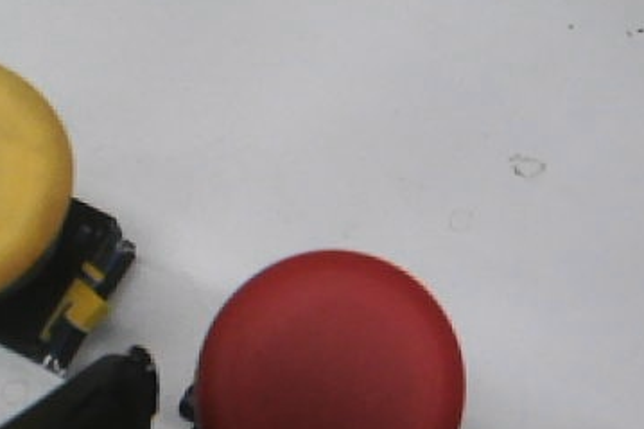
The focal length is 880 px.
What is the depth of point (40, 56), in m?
0.207
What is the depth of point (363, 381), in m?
0.125
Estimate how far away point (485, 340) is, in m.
0.208
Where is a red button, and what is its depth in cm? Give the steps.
Pixel: (329, 376)
Edge pixels: (196, 388), (463, 388)
Span in the image = 463 - 196 = 267 px
Actual span: about 3.8 cm
Depth = focal length * actual span / span in the image = 880 * 3.8 / 267 = 12.5 cm
